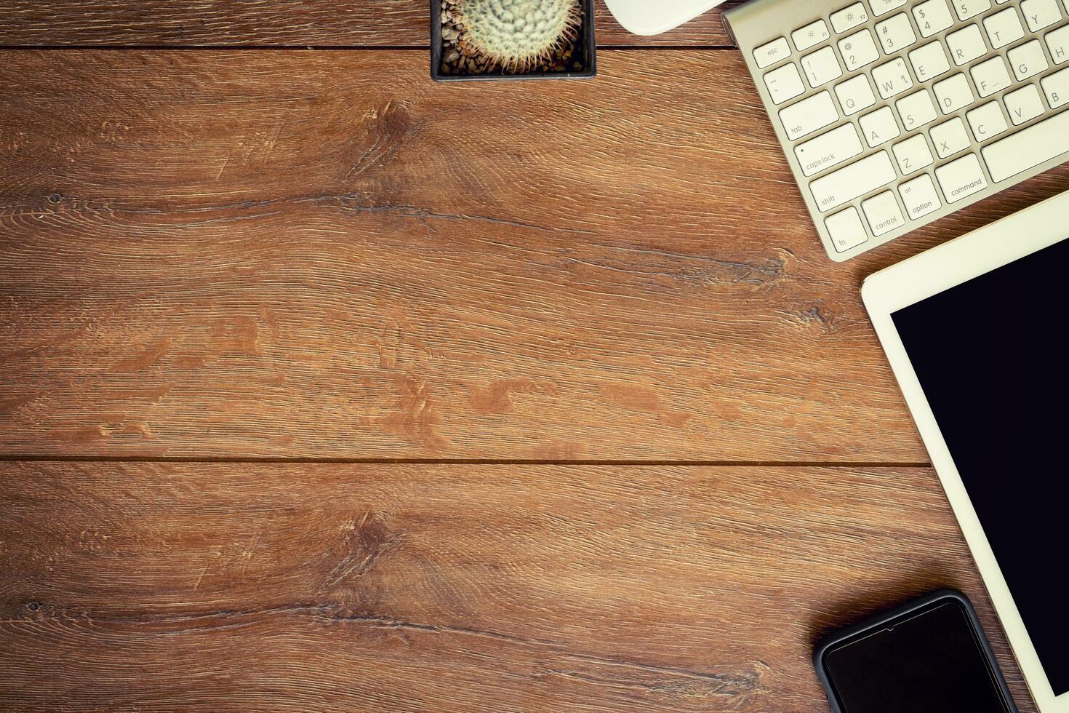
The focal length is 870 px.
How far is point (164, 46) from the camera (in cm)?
43.4
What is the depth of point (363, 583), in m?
0.448
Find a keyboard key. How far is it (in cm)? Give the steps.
Location: (853, 181)
Edge pixels: (814, 199), (891, 164)
Size in the image = √((891 - 814)² + (199 - 164)²) = 85 px
True size ≈ 4.1 cm
Depth = focal length · true size / size in the image = 870 · 4.1 / 85 = 42.0 cm
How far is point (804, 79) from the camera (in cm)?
41.5
